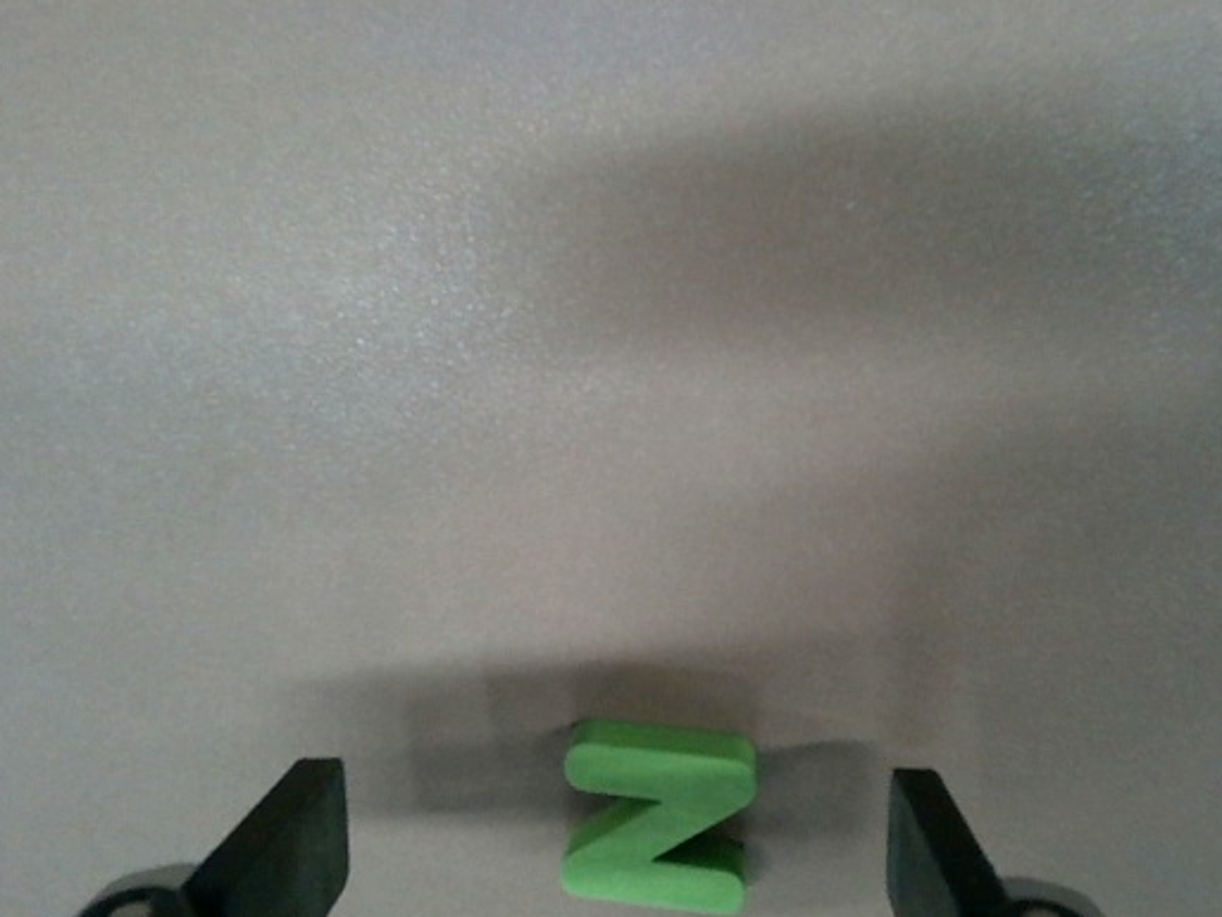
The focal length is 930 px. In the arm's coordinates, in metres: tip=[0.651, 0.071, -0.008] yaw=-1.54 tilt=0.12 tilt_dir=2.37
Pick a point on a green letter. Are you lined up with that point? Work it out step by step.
Green letter: at (663, 818)
Going straight down, the gripper lands at: (618, 811)
Offset right in the image ≈ 0.009 m
Offset up in the image ≈ 0.007 m
Image right, in the arm's axes = (cos(yaw), sin(yaw)) = (cos(-1.54), sin(-1.54)) = (0.031, -1.000)
Image up, in the arm's axes = (-sin(yaw), cos(yaw)) = (1.000, 0.031)
Move = offset right × image right + offset up × image up = 0.009 × (0.031, -1.000) + 0.007 × (1.000, 0.031) = (0.007, -0.009) m
New position = tip + move = (0.651, 0.071) + (0.007, -0.009) = (0.658, 0.062) m
Length of the move = √(0.007² + (-0.009)²) = 0.011 m
Lined up (within 0.02 m)? 0.011 < 0.02, so yes
